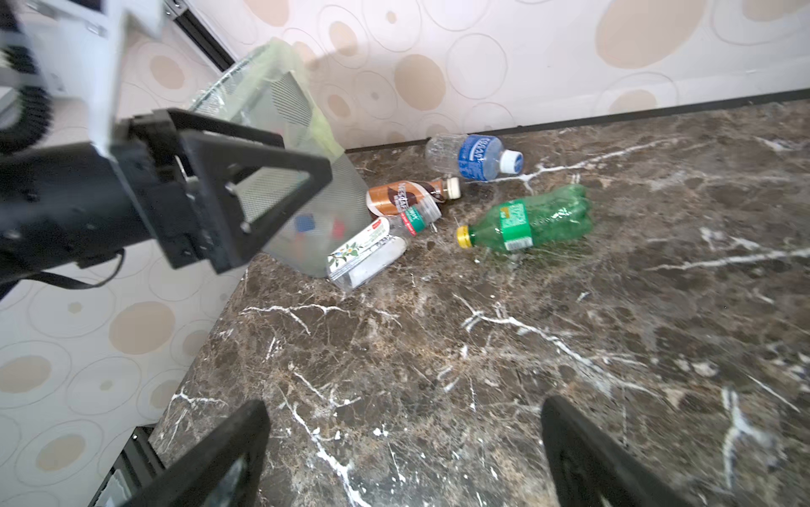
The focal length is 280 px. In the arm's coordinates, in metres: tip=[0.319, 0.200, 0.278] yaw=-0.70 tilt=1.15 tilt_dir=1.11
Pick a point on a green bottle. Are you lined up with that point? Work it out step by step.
Green bottle: pixel (524, 222)
Going straight down, the gripper lands at: (523, 449)
Error right in the image ~ 0.061 m
Error up in the image ~ 0.211 m
Image right, in the arm's axes = (cos(yaw), sin(yaw)) = (cos(-0.70), sin(-0.70)) = (0.765, -0.644)
Image up, in the arm's axes = (-sin(yaw), cos(yaw)) = (0.644, 0.765)
Move = error right * image right + error up * image up = 0.061 * (0.765, -0.644) + 0.211 * (0.644, 0.765) = (0.183, 0.122) m
Goal = tip + move = (0.319, 0.200) + (0.183, 0.122) = (0.502, 0.322) m
Length of the move = sqrt(0.183**2 + 0.122**2) = 0.220 m
Lined up (within 0.02 m)? 0.220 >= 0.02, so no
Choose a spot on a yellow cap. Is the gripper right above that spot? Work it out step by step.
Yellow cap: pixel (462, 233)
Going straight down, the gripper lands at: (523, 449)
Error right in the image ~ -0.017 m
Error up in the image ~ 0.234 m
Image right, in the arm's axes = (cos(yaw), sin(yaw)) = (cos(-0.70), sin(-0.70)) = (0.765, -0.644)
Image up, in the arm's axes = (-sin(yaw), cos(yaw)) = (0.644, 0.765)
Move = error right * image right + error up * image up = -0.017 * (0.765, -0.644) + 0.234 * (0.644, 0.765) = (0.138, 0.190) m
Goal = tip + move = (0.319, 0.200) + (0.138, 0.190) = (0.457, 0.390) m
Length of the move = sqrt(0.138**2 + 0.190**2) = 0.235 m
Lined up (within 0.02 m)? 0.235 >= 0.02, so no
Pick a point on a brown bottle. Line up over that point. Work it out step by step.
Brown bottle: pixel (392, 197)
Going straight down, the gripper lands at: (523, 449)
Error right in the image ~ -0.123 m
Error up in the image ~ 0.337 m
Image right, in the arm's axes = (cos(yaw), sin(yaw)) = (cos(-0.70), sin(-0.70)) = (0.765, -0.644)
Image up, in the arm's axes = (-sin(yaw), cos(yaw)) = (0.644, 0.765)
Move = error right * image right + error up * image up = -0.123 * (0.765, -0.644) + 0.337 * (0.644, 0.765) = (0.123, 0.337) m
Goal = tip + move = (0.319, 0.200) + (0.123, 0.337) = (0.442, 0.537) m
Length of the move = sqrt(0.123**2 + 0.337**2) = 0.359 m
Lined up before the move (within 0.02 m)? 0.359 >= 0.02, so no
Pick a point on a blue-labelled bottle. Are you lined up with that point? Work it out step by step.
Blue-labelled bottle: pixel (473, 157)
Going straight down, the gripper lands at: (523, 449)
Error right in the image ~ 0.021 m (as if seen from straight overhead; perspective puts the point's pixel left of the landing spot)
Error up in the image ~ 0.349 m
Image right, in the arm's axes = (cos(yaw), sin(yaw)) = (cos(-0.70), sin(-0.70)) = (0.765, -0.644)
Image up, in the arm's axes = (-sin(yaw), cos(yaw)) = (0.644, 0.765)
Move = error right * image right + error up * image up = 0.021 * (0.765, -0.644) + 0.349 * (0.644, 0.765) = (0.241, 0.253) m
Goal = tip + move = (0.319, 0.200) + (0.241, 0.253) = (0.560, 0.453) m
Length of the move = sqrt(0.241**2 + 0.253**2) = 0.349 m
Lined up (within 0.02 m)? 0.349 >= 0.02, so no
